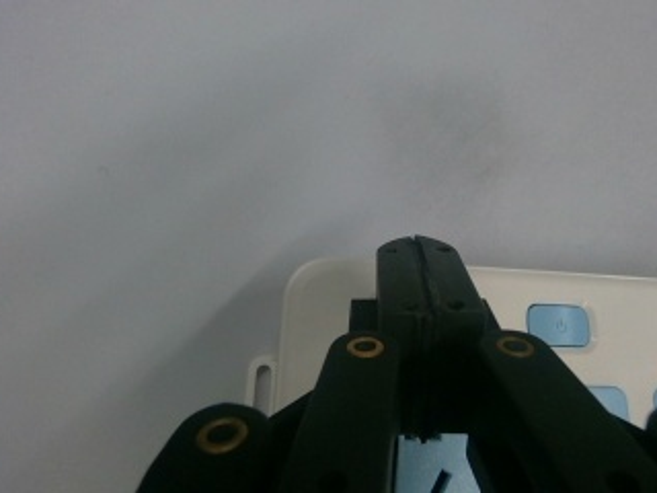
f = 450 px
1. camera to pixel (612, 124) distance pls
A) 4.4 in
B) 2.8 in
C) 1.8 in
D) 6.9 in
D
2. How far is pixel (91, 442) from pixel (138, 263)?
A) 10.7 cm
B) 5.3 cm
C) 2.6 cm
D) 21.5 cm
B
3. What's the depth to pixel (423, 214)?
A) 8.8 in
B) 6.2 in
B
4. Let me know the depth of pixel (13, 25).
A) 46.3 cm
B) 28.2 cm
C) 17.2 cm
C
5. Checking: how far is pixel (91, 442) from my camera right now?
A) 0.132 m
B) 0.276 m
A
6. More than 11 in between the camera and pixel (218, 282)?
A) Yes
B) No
B
